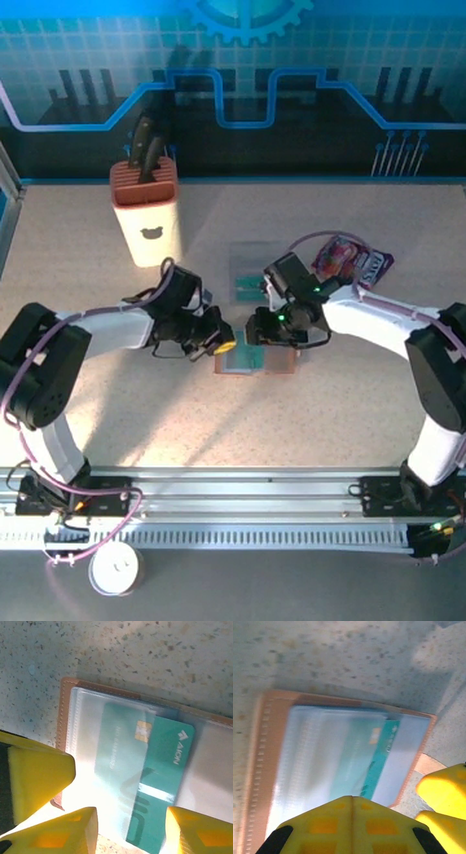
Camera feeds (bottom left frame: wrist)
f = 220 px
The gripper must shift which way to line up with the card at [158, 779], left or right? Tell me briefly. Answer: From what I can see, right.
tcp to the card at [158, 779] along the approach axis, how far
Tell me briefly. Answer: Roughly 1.2in.
